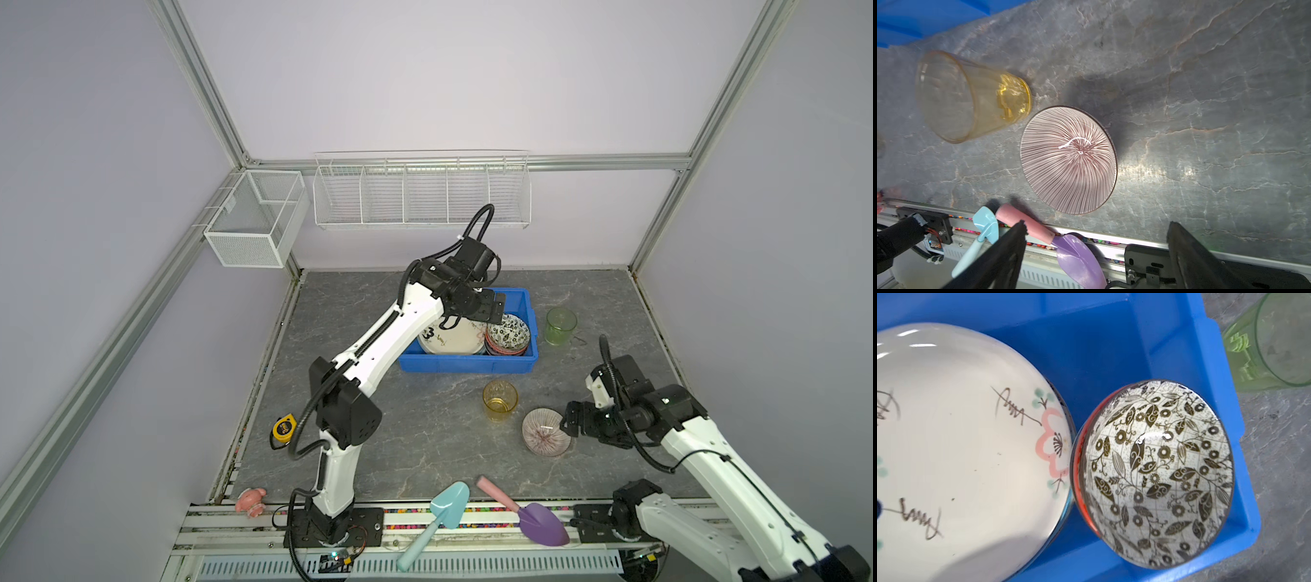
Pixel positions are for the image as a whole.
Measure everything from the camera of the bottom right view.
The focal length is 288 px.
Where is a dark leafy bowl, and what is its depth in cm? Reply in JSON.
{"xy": [1156, 472], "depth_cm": 24.4}
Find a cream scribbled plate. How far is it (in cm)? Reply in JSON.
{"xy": [922, 463], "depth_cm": 23.0}
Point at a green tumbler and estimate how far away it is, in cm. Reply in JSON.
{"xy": [1285, 336], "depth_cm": 24.2}
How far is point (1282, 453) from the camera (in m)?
0.347
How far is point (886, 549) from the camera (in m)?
0.219
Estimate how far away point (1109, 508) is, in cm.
21.8
